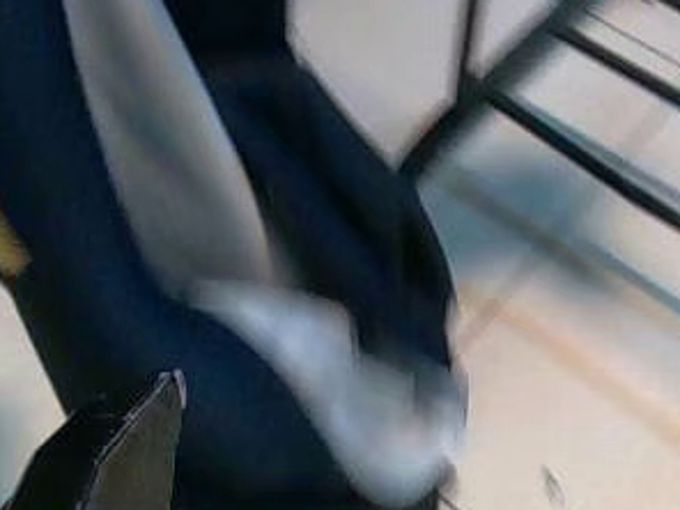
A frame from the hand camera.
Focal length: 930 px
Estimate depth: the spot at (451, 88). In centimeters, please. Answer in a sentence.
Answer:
The range from the camera to the spot at (451, 88) is 90.3 centimeters.
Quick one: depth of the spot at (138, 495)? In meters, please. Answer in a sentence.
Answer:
Along the camera's viewing axis, the spot at (138, 495) is 0.093 meters out.
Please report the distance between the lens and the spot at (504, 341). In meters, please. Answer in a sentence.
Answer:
The spot at (504, 341) lies at roughly 0.811 meters from the camera.
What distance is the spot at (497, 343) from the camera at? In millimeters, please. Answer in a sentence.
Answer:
In camera coordinates, the spot at (497, 343) has a depth of 810 millimeters.
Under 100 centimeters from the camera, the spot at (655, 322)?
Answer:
yes
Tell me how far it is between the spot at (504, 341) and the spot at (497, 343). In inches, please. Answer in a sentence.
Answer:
From the spot at (504, 341) to the spot at (497, 343) it is 0.3 inches.
